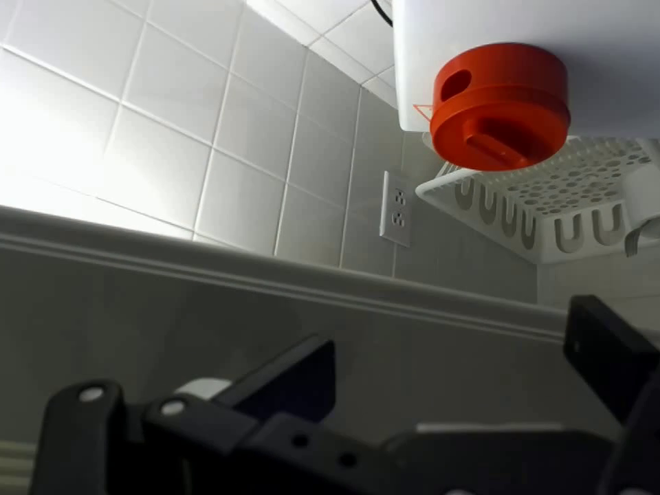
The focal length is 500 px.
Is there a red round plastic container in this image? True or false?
true
